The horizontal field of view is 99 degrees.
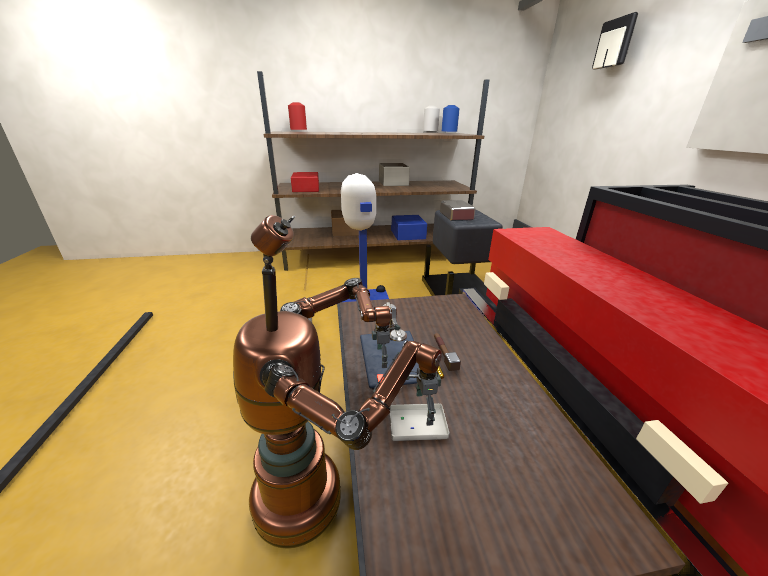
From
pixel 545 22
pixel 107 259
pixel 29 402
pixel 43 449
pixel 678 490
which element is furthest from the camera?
pixel 107 259

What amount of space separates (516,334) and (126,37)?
591.9 centimetres

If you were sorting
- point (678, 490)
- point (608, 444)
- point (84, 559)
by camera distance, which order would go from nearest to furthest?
point (678, 490) < point (608, 444) < point (84, 559)

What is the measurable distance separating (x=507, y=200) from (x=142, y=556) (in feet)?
21.28

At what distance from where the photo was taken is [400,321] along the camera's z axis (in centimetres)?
234.6

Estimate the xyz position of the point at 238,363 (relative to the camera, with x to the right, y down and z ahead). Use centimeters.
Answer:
(-59.5, 30.9, 134.3)

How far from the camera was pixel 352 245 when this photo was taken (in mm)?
5045

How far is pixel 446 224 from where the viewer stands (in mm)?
3913

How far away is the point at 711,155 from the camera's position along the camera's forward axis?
309.9 cm

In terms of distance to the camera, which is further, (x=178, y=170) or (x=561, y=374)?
(x=178, y=170)

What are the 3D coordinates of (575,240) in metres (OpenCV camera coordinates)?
(1.426, -0.354, 2.445)

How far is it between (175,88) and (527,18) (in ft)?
17.14

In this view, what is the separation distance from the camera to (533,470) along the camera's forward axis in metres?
1.35

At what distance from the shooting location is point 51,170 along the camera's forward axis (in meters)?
4.78

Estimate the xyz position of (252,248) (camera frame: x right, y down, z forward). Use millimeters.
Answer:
(-2316, -696, 5782)

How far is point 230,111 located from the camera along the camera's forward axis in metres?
4.82

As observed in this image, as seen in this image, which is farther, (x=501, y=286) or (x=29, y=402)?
(x=29, y=402)

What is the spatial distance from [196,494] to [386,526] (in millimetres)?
1547

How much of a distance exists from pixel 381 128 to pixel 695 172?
13.031 feet

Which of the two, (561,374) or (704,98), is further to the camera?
(704,98)

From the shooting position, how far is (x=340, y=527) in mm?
1897

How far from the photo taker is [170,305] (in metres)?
4.11

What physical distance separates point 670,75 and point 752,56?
2.733 ft
